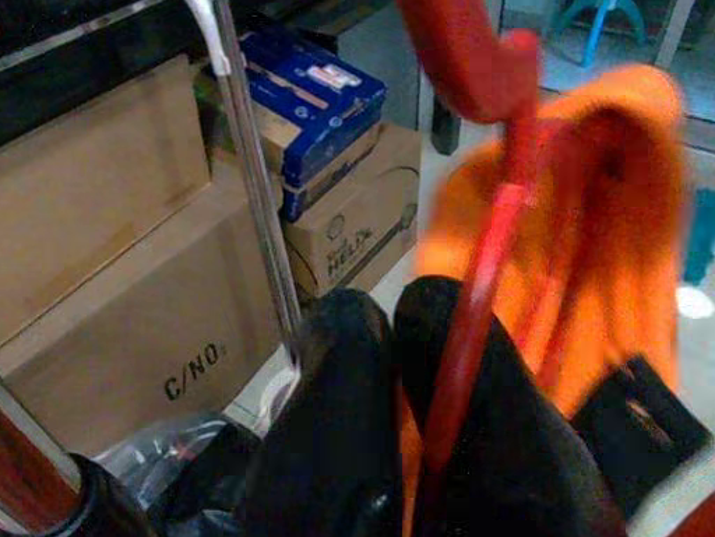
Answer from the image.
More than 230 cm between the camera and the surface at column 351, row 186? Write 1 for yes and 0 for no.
0
